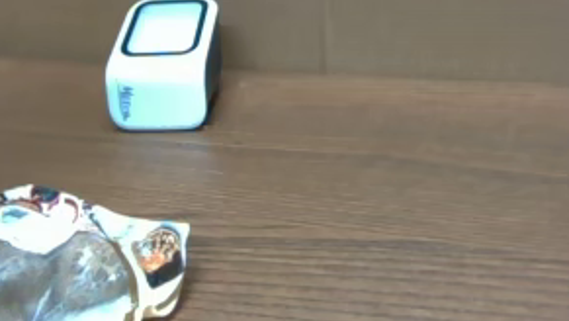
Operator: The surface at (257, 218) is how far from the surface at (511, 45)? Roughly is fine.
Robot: 31 centimeters
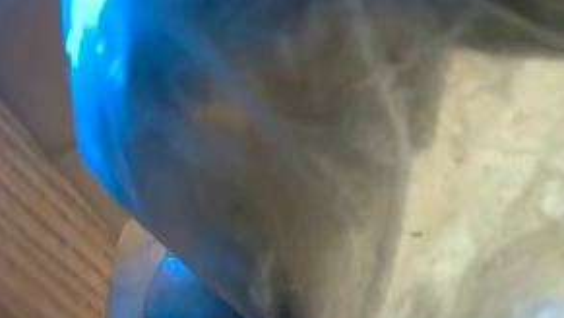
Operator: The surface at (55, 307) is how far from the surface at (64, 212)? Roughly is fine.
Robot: 4 centimeters
